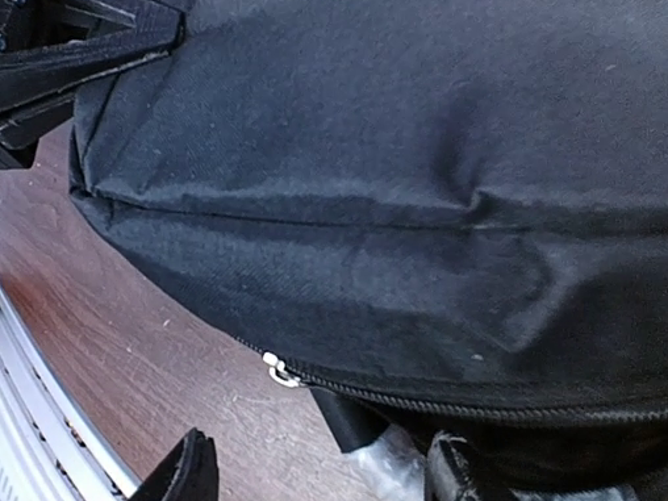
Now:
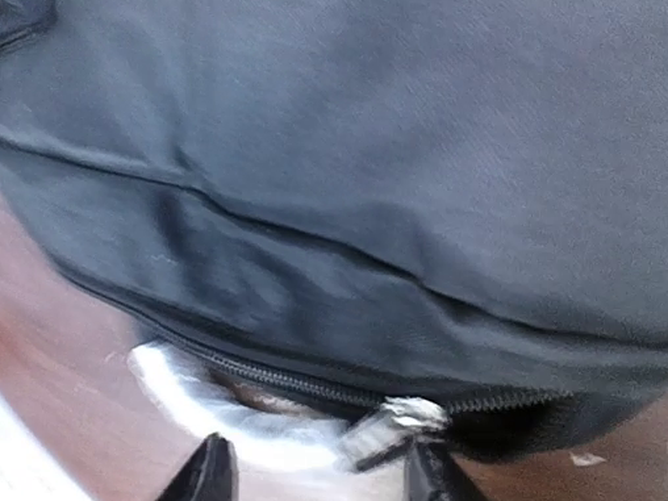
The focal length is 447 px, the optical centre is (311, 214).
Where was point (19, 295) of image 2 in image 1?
[73, 257]
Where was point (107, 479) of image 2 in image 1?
[136, 437]
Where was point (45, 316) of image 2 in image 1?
[98, 278]
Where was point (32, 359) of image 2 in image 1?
[78, 318]
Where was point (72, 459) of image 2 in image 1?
[104, 415]
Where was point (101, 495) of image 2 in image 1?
[127, 452]
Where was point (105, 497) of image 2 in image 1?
[131, 454]
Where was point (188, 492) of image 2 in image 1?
on the gripper
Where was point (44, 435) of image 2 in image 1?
[78, 391]
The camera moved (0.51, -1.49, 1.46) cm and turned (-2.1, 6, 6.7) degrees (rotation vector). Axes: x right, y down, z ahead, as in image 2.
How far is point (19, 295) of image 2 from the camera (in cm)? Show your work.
Match in image 1: (73, 257)
Lens distortion: too large to triangulate
Depth ≈ 28.1 cm
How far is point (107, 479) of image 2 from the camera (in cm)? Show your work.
Match in image 1: (136, 437)
Lens distortion: too large to triangulate
Depth ≈ 19.4 cm
